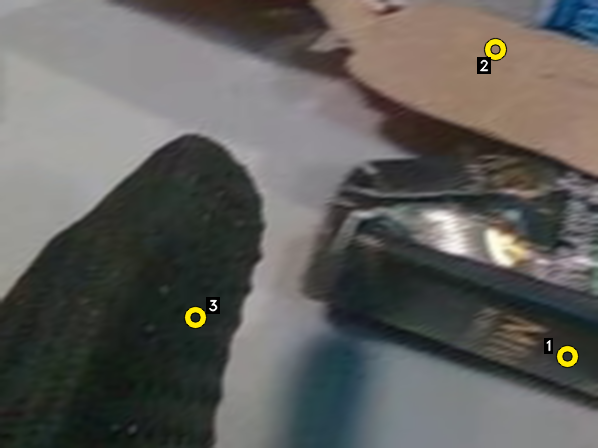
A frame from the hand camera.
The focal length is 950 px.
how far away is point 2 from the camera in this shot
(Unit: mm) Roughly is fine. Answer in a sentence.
The depth is 177 mm.
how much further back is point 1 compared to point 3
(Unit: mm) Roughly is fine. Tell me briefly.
By about 51 mm.
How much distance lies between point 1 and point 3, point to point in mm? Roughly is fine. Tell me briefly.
approx 71 mm
